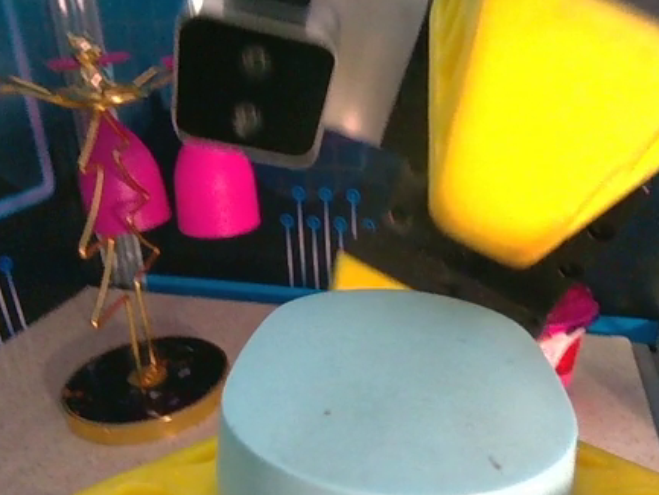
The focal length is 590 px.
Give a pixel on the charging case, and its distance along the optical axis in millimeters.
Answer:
(397, 442), 54 millimeters

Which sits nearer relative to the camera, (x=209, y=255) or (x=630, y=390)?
(x=630, y=390)

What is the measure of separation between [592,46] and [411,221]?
110 mm

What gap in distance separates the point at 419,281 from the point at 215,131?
0.07 metres

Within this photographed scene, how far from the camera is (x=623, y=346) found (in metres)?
0.62

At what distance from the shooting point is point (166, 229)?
867 millimetres

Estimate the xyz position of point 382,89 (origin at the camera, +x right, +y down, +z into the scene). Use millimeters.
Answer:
(15, -45, 169)

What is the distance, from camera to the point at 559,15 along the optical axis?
2.81 inches

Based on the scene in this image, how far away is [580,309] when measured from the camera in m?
0.50

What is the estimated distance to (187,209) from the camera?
0.61 metres

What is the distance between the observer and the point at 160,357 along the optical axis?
62.8 centimetres

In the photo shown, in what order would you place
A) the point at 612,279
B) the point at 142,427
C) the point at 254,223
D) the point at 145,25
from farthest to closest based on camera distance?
the point at 145,25
the point at 612,279
the point at 254,223
the point at 142,427

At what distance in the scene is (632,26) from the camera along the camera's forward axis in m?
0.07

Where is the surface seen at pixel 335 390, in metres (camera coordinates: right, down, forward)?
(0.001, 0.015, 0.060)

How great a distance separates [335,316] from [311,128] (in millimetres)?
103

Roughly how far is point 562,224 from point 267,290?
0.77m

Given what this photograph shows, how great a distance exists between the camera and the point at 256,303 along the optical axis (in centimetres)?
77.4

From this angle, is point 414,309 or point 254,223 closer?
point 414,309
